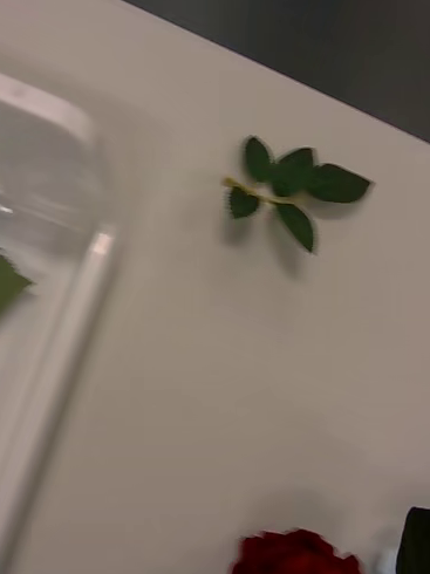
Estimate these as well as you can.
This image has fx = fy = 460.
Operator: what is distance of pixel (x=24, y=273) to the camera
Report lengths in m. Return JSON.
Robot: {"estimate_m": 0.309}
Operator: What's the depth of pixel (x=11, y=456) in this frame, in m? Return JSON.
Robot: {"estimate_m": 0.283}
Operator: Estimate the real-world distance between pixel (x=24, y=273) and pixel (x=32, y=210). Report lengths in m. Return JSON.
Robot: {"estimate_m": 0.044}
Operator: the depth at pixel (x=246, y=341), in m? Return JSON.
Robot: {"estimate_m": 0.355}
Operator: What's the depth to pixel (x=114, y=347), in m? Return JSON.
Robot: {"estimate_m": 0.327}
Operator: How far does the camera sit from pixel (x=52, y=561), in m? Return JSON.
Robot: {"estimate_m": 0.287}
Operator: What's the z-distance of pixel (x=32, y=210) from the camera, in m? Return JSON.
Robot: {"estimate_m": 0.308}
